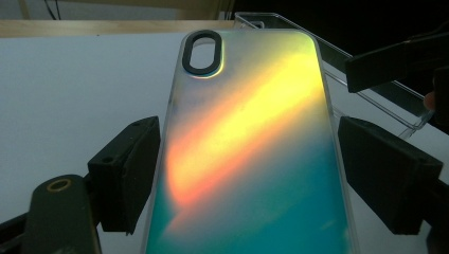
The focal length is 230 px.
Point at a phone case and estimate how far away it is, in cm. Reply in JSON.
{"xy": [248, 196], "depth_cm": 7.6}
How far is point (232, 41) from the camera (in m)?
0.105
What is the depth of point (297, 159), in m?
0.080
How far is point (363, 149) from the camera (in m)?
0.086
